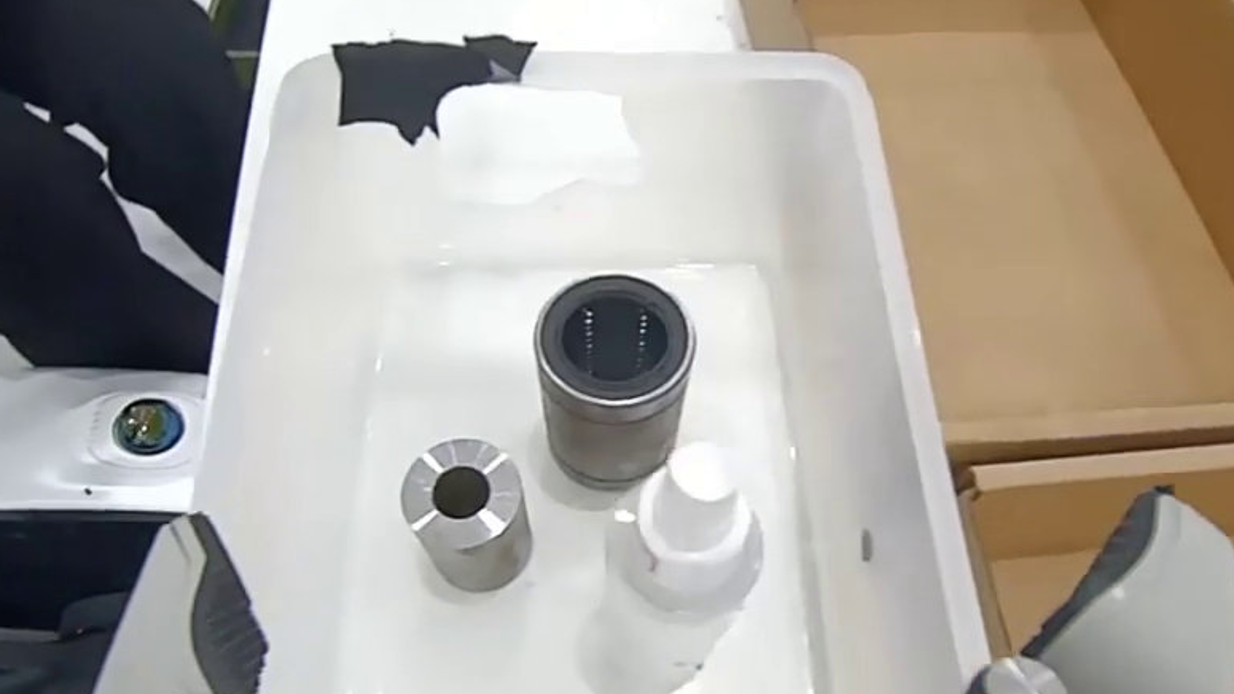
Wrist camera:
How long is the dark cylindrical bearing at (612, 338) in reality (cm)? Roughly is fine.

7cm, roughly.

